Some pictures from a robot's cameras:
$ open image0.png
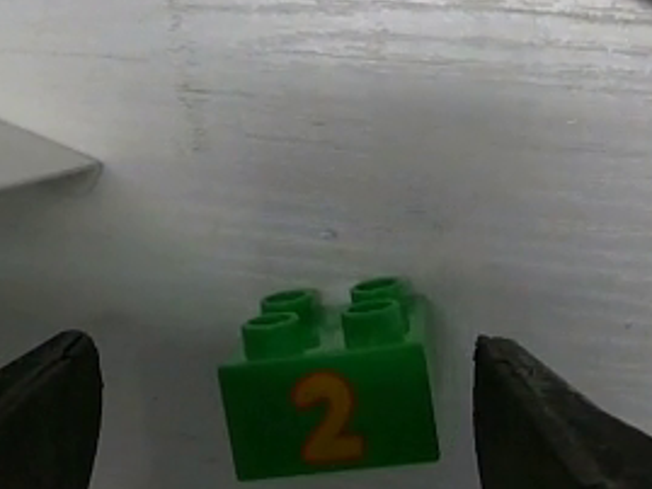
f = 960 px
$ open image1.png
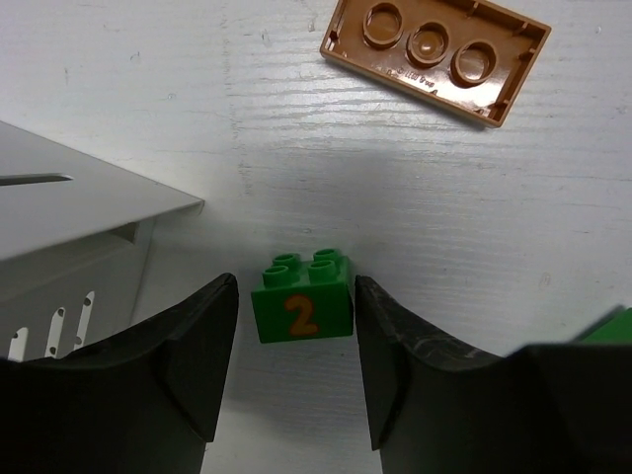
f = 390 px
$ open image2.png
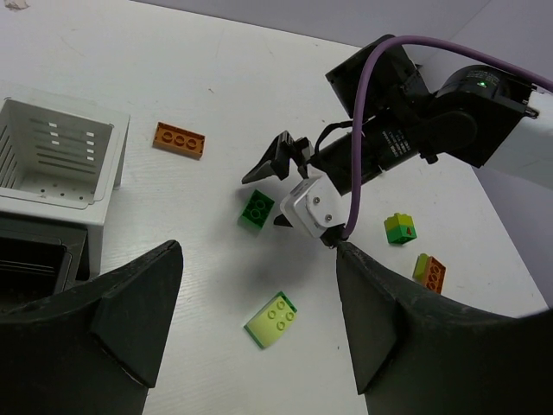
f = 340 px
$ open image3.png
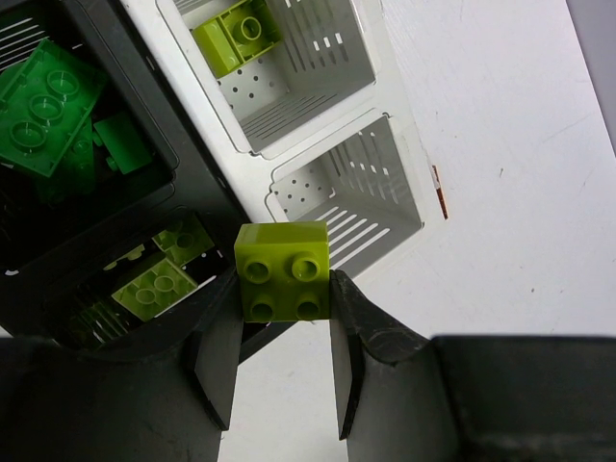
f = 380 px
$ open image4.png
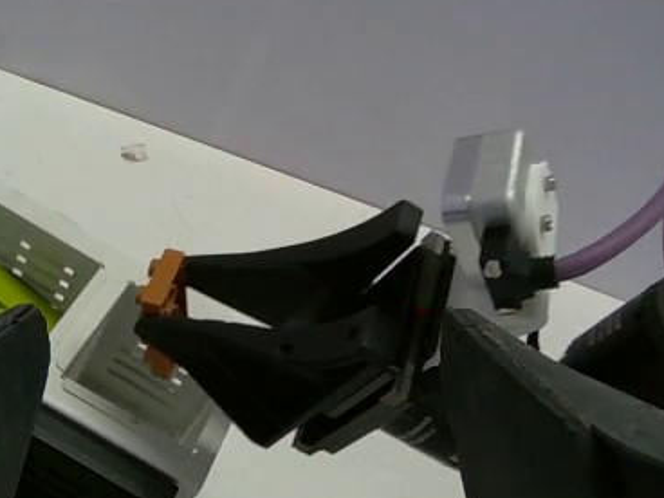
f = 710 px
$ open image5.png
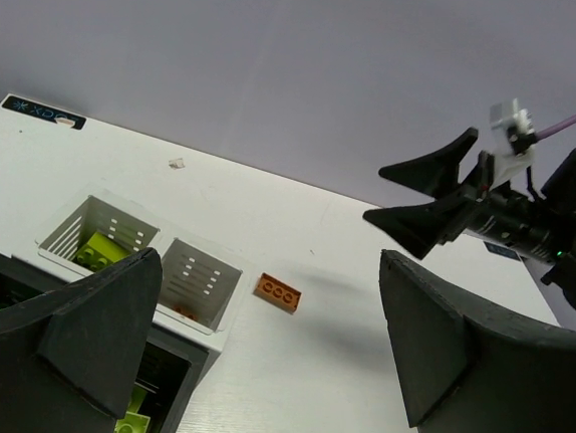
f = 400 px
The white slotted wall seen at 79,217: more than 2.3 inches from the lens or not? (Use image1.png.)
yes
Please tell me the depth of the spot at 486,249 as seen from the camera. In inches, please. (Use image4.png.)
9.0 inches
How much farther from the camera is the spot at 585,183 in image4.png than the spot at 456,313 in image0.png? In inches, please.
23.7 inches
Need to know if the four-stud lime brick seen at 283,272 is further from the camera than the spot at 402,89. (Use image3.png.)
no
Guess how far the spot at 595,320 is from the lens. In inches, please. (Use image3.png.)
25.4 inches
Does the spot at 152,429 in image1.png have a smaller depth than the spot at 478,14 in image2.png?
yes
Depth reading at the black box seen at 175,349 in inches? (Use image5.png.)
12.5 inches
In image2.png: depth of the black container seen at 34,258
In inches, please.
9.9 inches
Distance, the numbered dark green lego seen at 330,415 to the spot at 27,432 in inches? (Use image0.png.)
1.8 inches
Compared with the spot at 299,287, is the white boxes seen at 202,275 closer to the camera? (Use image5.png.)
yes
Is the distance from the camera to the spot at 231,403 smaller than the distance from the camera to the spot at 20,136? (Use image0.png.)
yes
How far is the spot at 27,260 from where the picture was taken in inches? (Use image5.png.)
12.3 inches
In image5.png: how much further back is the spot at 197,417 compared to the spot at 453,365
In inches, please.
13.0 inches
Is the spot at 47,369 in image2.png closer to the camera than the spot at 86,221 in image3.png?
yes
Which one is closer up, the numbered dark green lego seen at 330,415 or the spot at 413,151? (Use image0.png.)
the numbered dark green lego seen at 330,415
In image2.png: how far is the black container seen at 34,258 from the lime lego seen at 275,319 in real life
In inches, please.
9.4 inches
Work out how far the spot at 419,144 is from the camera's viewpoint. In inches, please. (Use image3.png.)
8.4 inches
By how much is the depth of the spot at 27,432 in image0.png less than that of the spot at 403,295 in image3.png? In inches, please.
12.3 inches
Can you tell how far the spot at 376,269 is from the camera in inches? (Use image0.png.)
6.7 inches
